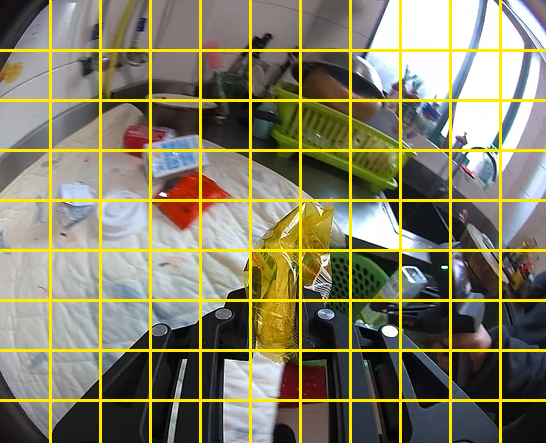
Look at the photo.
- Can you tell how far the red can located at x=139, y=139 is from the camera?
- 32.1 cm from the camera.
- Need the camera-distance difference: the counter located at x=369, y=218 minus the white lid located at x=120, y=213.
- 23.8 cm.
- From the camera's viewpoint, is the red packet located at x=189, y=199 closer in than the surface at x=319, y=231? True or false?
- False.
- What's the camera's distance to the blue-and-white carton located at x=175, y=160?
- About 31.4 cm.
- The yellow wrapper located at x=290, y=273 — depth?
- Its depth is about 9.2 cm.
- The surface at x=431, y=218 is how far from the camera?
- Around 74.2 cm.
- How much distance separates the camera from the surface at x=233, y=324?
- Approximately 7.4 cm.
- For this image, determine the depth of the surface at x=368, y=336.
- Approximately 6.8 cm.
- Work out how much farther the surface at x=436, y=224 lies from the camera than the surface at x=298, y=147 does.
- That's about 19.7 cm.
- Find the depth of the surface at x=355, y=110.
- The camera is 42.9 cm from the surface at x=355, y=110.
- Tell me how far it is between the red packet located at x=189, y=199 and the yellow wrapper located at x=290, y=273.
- Somewhere around 24.0 cm.
